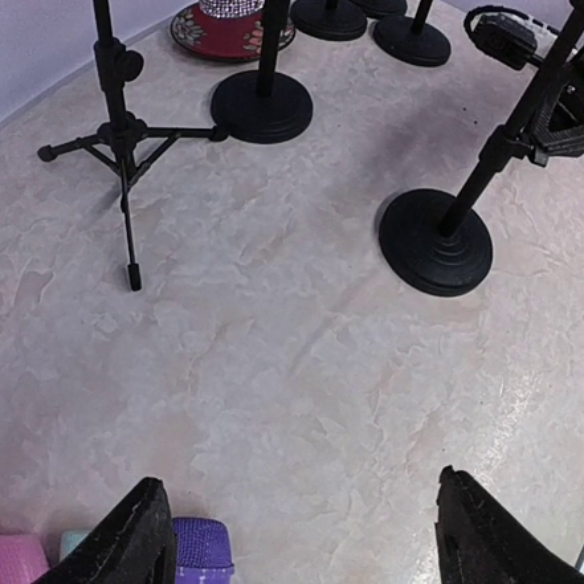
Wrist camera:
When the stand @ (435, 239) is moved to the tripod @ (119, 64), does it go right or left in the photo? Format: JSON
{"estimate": "left"}
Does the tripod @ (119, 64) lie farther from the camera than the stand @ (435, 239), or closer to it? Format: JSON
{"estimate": "closer"}
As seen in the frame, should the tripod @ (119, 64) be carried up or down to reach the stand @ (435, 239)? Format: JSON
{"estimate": "down"}
